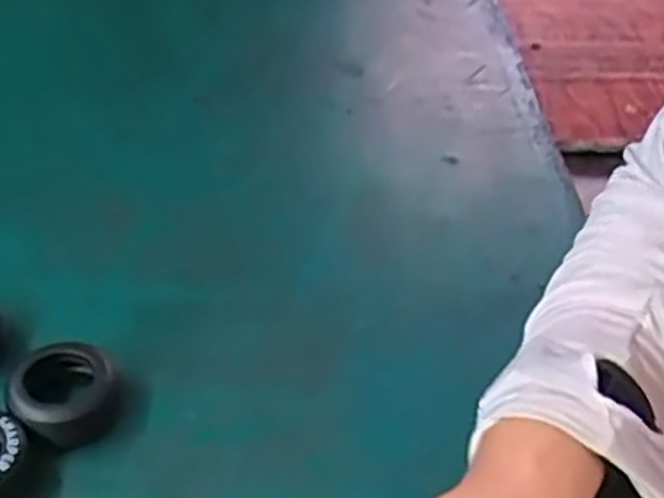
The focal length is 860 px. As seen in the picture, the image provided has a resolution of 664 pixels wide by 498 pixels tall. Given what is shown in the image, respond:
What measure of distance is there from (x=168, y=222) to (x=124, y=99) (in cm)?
14.1

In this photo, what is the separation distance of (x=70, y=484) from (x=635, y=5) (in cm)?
183.1

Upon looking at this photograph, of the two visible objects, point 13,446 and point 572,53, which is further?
point 572,53

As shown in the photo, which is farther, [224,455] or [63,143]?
[63,143]

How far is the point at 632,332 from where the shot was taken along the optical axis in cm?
32.8

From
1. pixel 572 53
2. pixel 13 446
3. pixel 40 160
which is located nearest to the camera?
pixel 13 446

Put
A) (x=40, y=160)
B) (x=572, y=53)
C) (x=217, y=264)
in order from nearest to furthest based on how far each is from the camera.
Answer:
(x=217, y=264)
(x=40, y=160)
(x=572, y=53)

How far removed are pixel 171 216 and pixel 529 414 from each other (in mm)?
296

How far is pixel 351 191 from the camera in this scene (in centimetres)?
53.7

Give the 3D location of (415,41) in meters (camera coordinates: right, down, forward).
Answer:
(0.065, -0.162, 0.685)

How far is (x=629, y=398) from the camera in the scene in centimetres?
30.0

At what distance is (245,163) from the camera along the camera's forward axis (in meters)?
0.55

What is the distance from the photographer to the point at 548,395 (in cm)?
29.5

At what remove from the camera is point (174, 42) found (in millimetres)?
662

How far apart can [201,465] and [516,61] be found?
421 mm

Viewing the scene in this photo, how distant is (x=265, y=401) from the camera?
1.361 ft

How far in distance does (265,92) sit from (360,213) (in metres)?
0.15

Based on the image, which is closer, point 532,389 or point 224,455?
point 532,389

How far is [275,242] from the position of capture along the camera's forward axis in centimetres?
50.7

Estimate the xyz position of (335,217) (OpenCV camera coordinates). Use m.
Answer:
(0.002, -0.019, 0.519)

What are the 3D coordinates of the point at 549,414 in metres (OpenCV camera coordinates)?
(0.073, 0.055, 0.289)

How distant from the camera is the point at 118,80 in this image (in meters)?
0.63

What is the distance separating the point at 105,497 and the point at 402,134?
1.052ft
